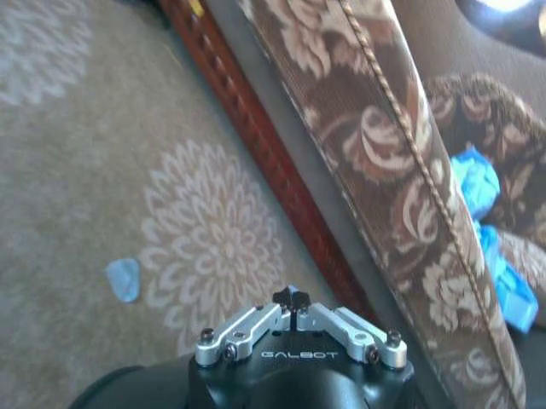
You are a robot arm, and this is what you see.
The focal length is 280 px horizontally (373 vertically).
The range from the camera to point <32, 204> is 0.396m.
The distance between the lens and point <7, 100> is 0.406m.
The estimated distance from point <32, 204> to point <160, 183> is 0.210m.
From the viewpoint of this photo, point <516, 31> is 1.223m away.
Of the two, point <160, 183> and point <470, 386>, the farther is point <470, 386>.
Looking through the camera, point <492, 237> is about 0.904m away.
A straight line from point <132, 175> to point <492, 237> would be 1.061m long.
